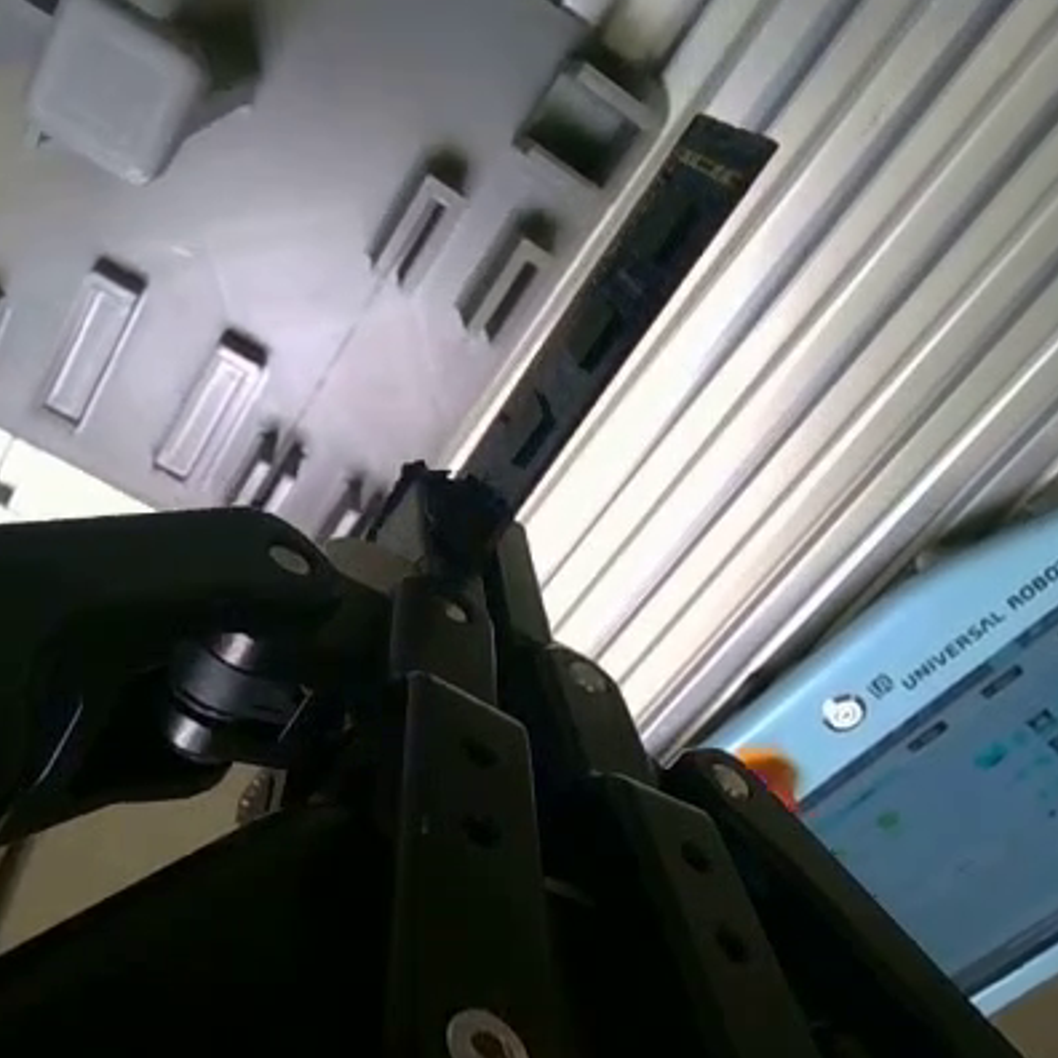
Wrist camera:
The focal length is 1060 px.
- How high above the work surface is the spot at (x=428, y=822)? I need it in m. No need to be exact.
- 0.30 m
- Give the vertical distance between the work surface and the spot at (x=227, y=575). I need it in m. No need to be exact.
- 0.27 m
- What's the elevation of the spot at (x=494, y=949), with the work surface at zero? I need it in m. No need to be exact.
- 0.31 m
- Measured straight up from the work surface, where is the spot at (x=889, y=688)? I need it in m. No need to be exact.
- 0.03 m
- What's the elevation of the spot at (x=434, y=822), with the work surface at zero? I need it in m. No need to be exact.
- 0.30 m
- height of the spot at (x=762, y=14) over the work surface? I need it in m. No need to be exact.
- 0.00 m
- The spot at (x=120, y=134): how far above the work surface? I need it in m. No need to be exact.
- 0.14 m
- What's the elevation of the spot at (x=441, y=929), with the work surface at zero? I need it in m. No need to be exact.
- 0.31 m
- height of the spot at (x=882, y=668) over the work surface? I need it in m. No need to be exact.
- 0.03 m
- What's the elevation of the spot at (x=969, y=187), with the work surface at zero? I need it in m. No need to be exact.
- 0.00 m
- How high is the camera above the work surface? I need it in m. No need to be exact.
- 0.36 m
